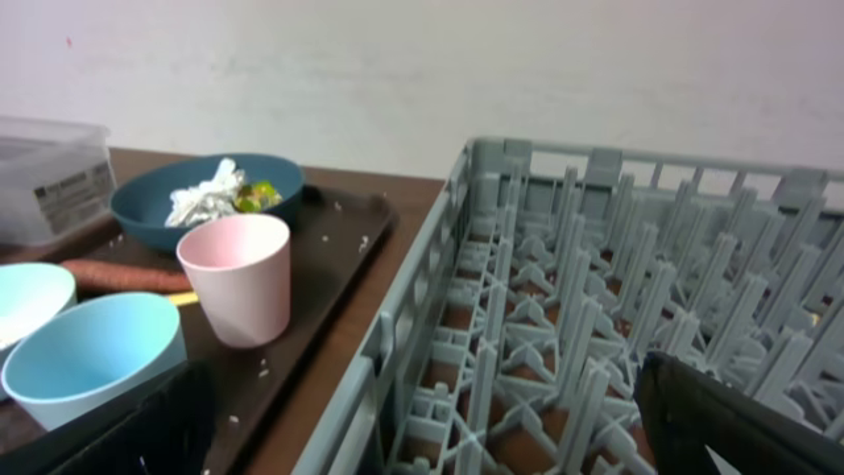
### Fingertips to the large dark brown serving tray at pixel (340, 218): how far? (in cm) Return JSON.
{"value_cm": 43.5}

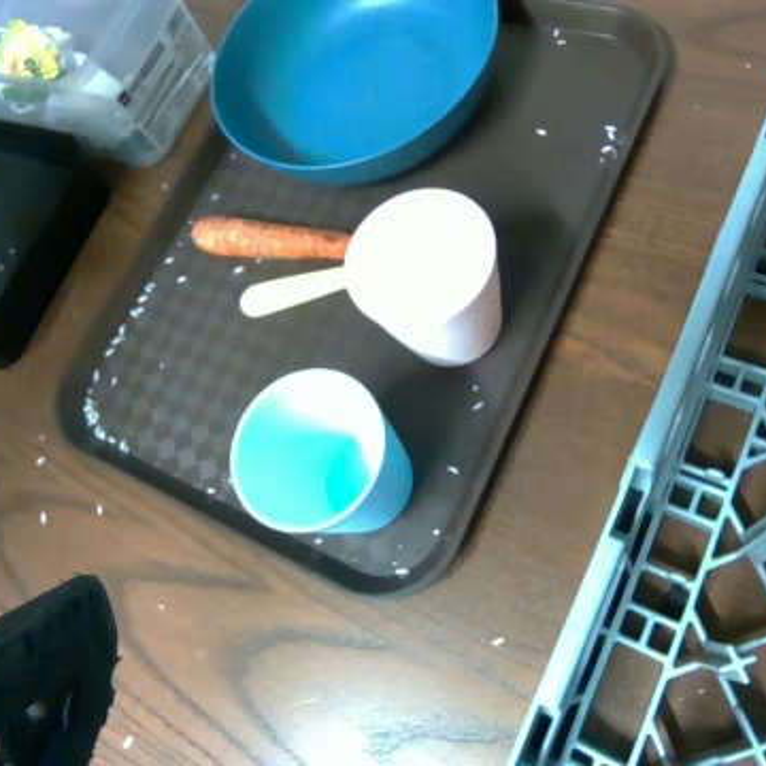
### Fingertips to the black tray at pixel (179, 360): how far? (in cm) Return JSON.
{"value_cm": 40.5}

